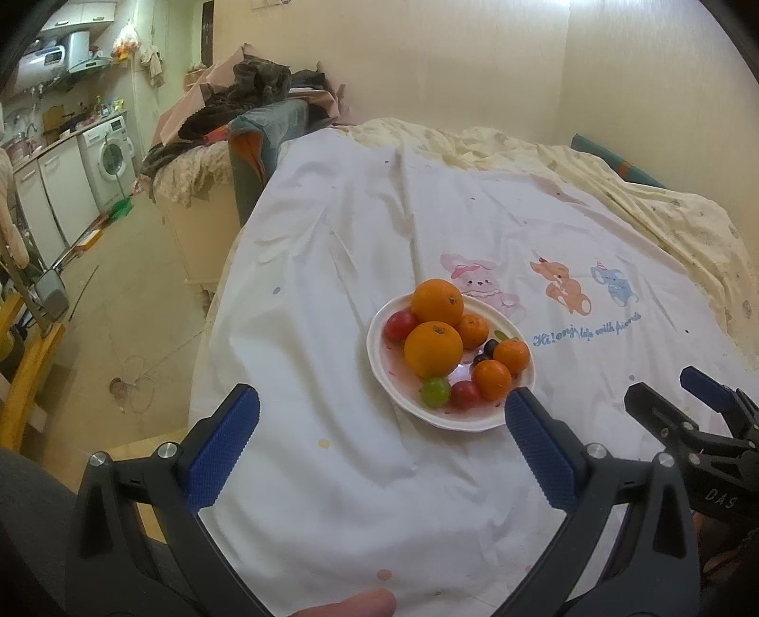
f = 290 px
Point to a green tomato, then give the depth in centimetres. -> (436,391), 26.9 cm
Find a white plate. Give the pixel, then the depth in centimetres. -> (379,361), 29.1 cm
